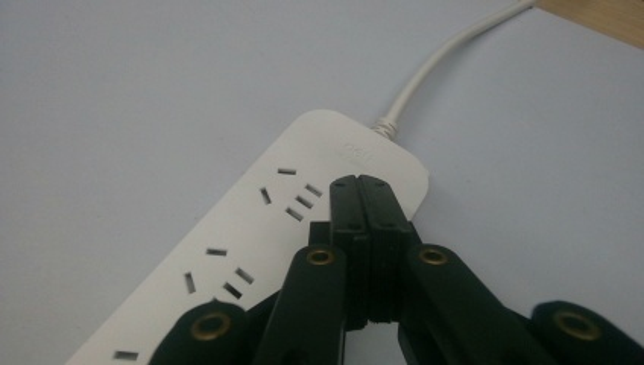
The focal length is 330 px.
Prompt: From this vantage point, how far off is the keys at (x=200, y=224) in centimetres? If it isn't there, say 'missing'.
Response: missing

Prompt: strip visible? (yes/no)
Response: yes

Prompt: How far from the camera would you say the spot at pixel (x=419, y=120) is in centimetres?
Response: The spot at pixel (x=419, y=120) lies at roughly 18.9 cm from the camera.

